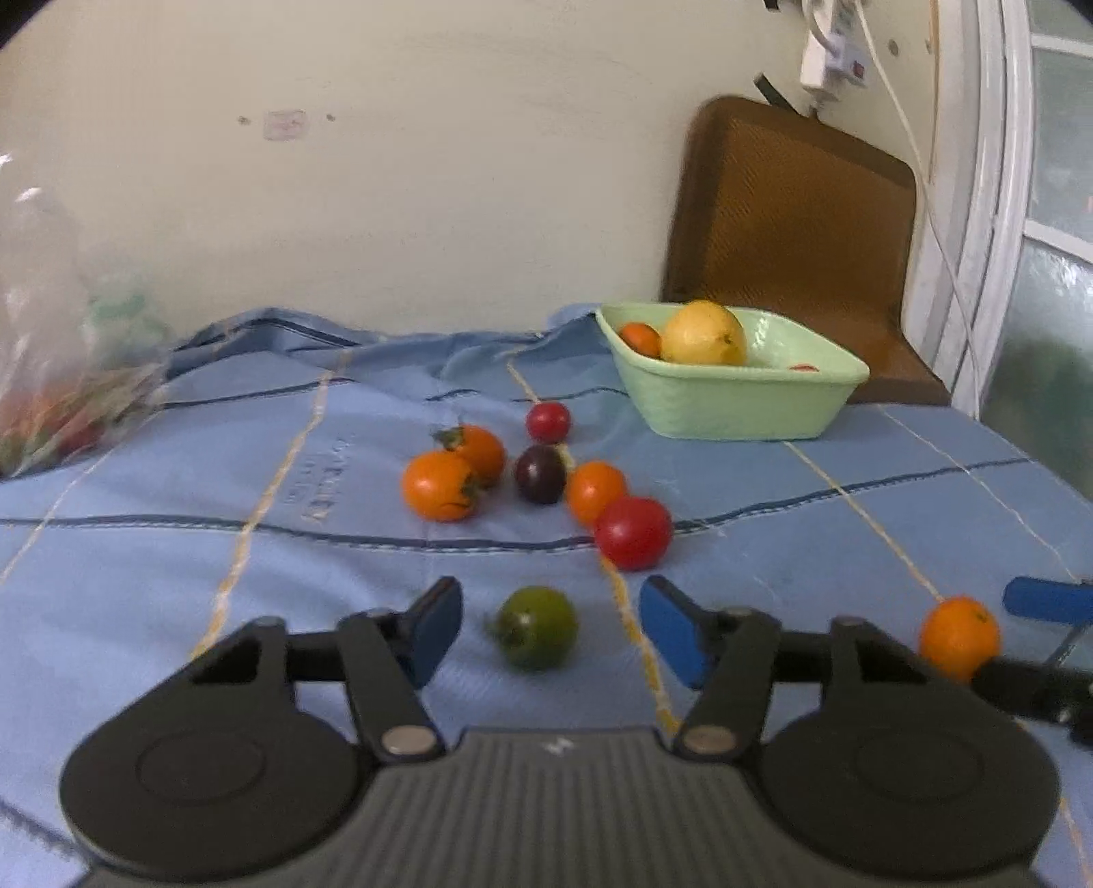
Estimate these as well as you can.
Suppose the image is mirrored top-to-bottom; is the dark fruit seen at 540,470 then positioned higher in it than the big yellow fruit seen at 703,331?

yes

To put the blue cloth seen at 172,519 at the image centre by turning the camera, should the camera turn left or right?

left

To set a sponge in the opposite half of the image from the part of the blue cloth seen at 172,519, should the robot put it in the left or right half?

right

